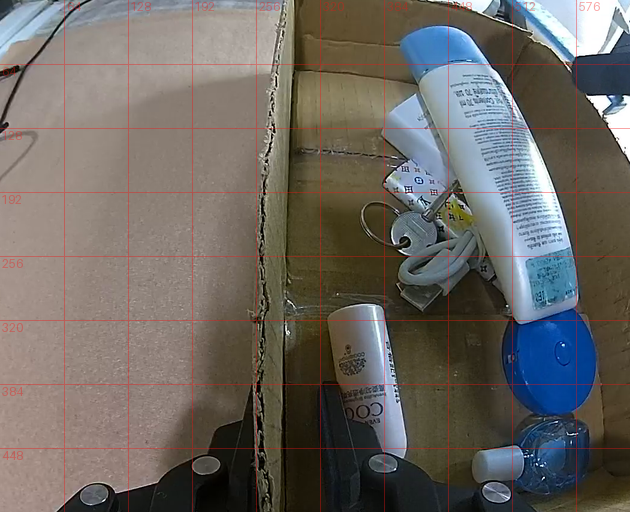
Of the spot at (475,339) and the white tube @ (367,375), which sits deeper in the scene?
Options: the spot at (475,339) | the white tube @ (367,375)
the spot at (475,339)

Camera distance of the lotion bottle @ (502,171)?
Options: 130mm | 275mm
130mm

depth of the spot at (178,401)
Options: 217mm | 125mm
125mm

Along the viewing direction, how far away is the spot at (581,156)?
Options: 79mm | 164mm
164mm

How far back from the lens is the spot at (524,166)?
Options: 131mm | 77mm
131mm

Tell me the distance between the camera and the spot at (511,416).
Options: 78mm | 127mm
127mm

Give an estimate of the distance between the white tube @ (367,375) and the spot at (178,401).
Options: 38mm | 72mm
72mm

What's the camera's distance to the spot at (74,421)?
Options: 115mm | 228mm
115mm

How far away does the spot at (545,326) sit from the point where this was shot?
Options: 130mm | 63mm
130mm

